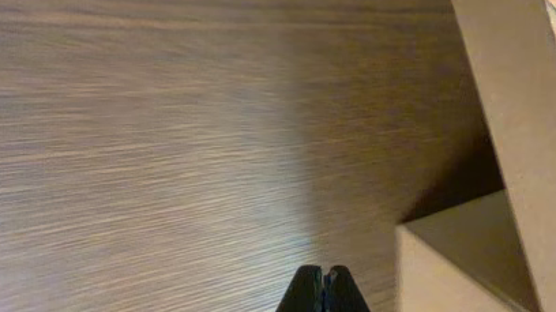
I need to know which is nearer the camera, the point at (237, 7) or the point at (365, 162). point at (237, 7)
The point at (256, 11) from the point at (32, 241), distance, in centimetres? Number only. 12.6
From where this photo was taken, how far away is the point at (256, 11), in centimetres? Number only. 18.4
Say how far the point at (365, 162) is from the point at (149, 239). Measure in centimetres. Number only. 10.7
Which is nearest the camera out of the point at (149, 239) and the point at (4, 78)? point at (4, 78)
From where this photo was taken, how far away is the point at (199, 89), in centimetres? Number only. 18.6
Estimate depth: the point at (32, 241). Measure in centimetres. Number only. 18.3
